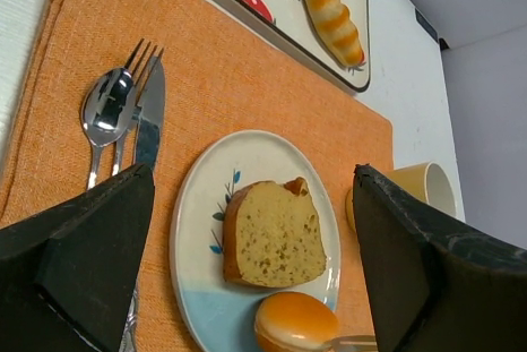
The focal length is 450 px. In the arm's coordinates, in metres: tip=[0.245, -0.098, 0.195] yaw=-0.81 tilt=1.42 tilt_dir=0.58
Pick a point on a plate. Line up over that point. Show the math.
Plate: at (216, 307)
Going straight down, the gripper lands at: (25, 238)
Error right in the picture ≈ 0.143 m
Error up in the picture ≈ -0.030 m
Picture right, in the arm's axes = (cos(yaw), sin(yaw)) = (cos(-0.81), sin(-0.81)) = (0.689, -0.724)
Picture up, in the arm's axes = (-sin(yaw), cos(yaw)) = (0.724, 0.689)
Move = error right × picture right + error up × picture up = 0.143 × (0.689, -0.724) + (-0.030) × (0.724, 0.689) = (0.077, -0.124) m
Target = tip + move = (0.245, -0.098) + (0.077, -0.124) = (0.322, -0.222) m
Distance to move = √(0.077² + (-0.124)²) = 0.146 m
Already lined up (within 0.02 m)? 0.146 ≥ 0.02, so no
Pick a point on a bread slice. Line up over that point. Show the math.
Bread slice: at (271, 230)
Going straight down, the gripper lands at: (25, 238)
Error right in the picture ≈ 0.176 m
Error up in the picture ≈ 0.030 m
Picture right, in the arm's axes = (cos(yaw), sin(yaw)) = (cos(-0.81), sin(-0.81)) = (0.689, -0.724)
Picture up, in the arm's axes = (-sin(yaw), cos(yaw)) = (0.724, 0.689)
Move = error right × picture right + error up × picture up = 0.176 × (0.689, -0.724) + 0.030 × (0.724, 0.689) = (0.143, -0.107) m
Target = tip + move = (0.245, -0.098) + (0.143, -0.107) = (0.388, -0.205) m
Distance to move = √(0.143² + (-0.107)²) = 0.179 m
Already lined up (within 0.02 m)? 0.179 ≥ 0.02, so no
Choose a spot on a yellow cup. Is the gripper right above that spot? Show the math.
Yellow cup: at (425, 181)
Going straight down, the gripper lands at: (25, 238)
Error right in the picture ≈ 0.323 m
Error up in the picture ≈ 0.091 m
Picture right, in the arm's axes = (cos(yaw), sin(yaw)) = (cos(-0.81), sin(-0.81)) = (0.689, -0.724)
Picture up, in the arm's axes = (-sin(yaw), cos(yaw)) = (0.724, 0.689)
Move = error right × picture right + error up × picture up = 0.323 × (0.689, -0.724) + 0.091 × (0.724, 0.689) = (0.288, -0.171) m
Target = tip + move = (0.245, -0.098) + (0.288, -0.171) = (0.533, -0.269) m
Distance to move = √(0.288² + (-0.171)²) = 0.335 m
Lined up (within 0.02 m)? 0.335 ≥ 0.02, so no
